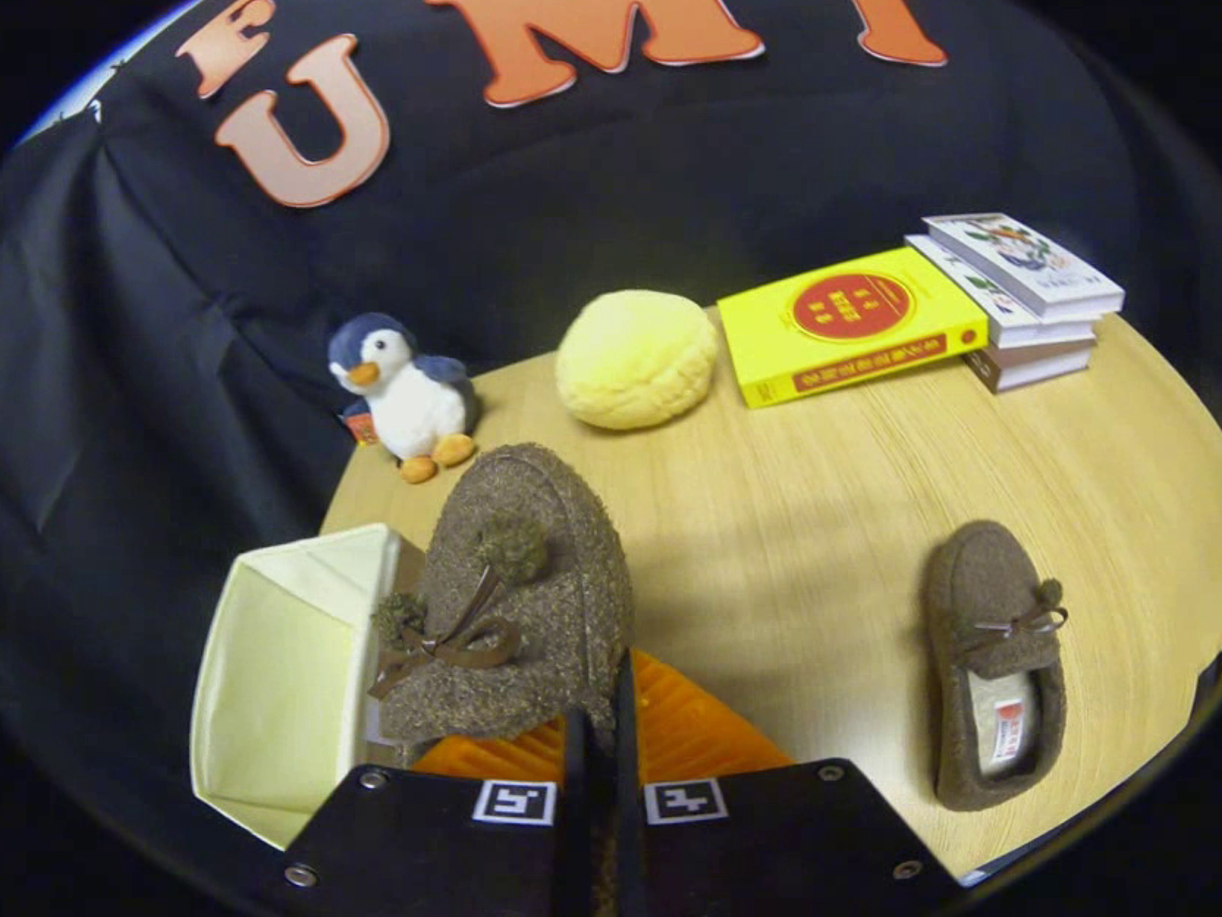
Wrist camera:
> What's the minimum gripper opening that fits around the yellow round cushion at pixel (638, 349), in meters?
0.154 meters.
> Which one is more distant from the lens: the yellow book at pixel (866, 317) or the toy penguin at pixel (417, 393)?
The toy penguin.
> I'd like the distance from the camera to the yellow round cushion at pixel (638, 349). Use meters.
0.430 meters.
